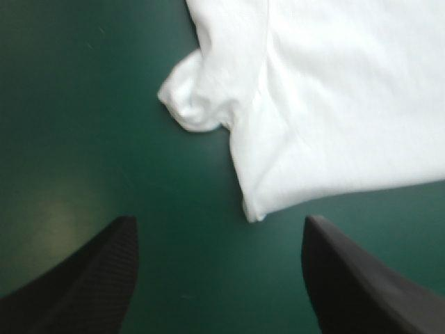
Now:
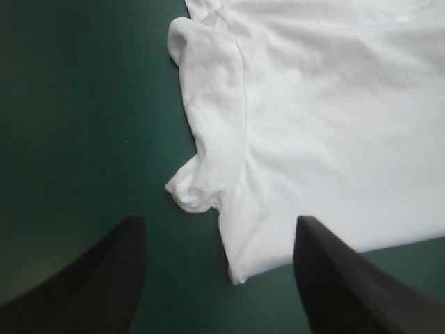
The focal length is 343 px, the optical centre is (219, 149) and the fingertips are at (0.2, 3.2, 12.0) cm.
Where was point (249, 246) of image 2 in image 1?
[270, 174]
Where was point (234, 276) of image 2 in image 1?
[250, 212]
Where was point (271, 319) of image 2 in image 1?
[295, 263]
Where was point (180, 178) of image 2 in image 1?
[177, 82]
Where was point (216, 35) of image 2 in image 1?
out of view
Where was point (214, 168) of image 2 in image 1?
[224, 68]
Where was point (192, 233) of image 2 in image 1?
[195, 156]
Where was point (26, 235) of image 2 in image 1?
out of view
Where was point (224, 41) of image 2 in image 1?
out of view
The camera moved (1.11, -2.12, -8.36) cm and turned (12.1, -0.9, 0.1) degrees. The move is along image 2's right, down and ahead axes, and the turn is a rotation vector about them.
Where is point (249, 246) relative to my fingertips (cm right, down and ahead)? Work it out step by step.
In image 1: (270, 174)
Lens distortion: small
Without the rotation = (270, 174) rotated by (-12.1, 0.9, -0.1) degrees = (278, 249)
Disparity in x = 278 - 249 = 29 px
Pixels from centre = 278 - 219 = 59 px
Depth = (focal length * move right - pixels from centre * move ahead) / disparity = (343 * 1.11 - 59 * (-8.36)) / 29 = (380.73 - (-493.24)) / 29 = 873.97 / 29 = 30.1 cm
Right of the camera = (x - centre x) * depth / focal length = (249 - 219) * 30.1 / 343 = 2.6 cm
Down from the camera = (y - centre y) * depth / focal length = (246 - 149) * 30.1 / 343 = 8.5 cm
From the fingertips = (right, down, depth) - fingertips = (2.6, 8.5, 30.1) - (0.2, 3.2, 12.0) = (2.4, 5.3, 18.1) cm
Between the fingers? no
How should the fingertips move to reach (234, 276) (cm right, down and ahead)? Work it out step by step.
In image 1: (250, 212)
Lens distortion: small
Without the rotation = (250, 212) rotated by (-12.1, 0.9, -0.1) degrees = (258, 291)
Disparity in x = 258 - 234 = 24 px
Pixels from centre = 258 - 219 = 39 px
Depth = (focal length * move right - pixels from centre * move ahead) / disparity = (343 * 1.11 - 39 * (-8.36)) / 24 = (380.73 - (-326.04)) / 24 = 706.77 / 24 = 29.4 cm
Right of the camera = (x - centre x) * depth / focal length = (234 - 219) * 29.4 / 343 = 1.3 cm
Down from the camera = (y - centre y) * depth / focal length = (276 - 149) * 29.4 / 343 = 10.9 cm
From the fingertips = (right, down, depth) - fingertips = (1.3, 10.9, 29.4) - (0.2, 3.2, 12.0) = (1.1, 7.7, 17.4) cm
Between the fingers? no
